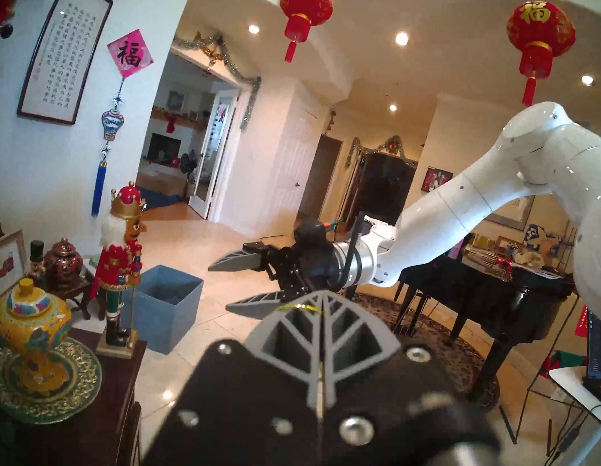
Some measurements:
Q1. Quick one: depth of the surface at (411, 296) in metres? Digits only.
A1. 2.38

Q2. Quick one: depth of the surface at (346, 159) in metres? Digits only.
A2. 5.61

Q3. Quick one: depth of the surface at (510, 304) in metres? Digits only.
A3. 1.33

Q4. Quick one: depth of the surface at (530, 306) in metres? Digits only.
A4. 1.31

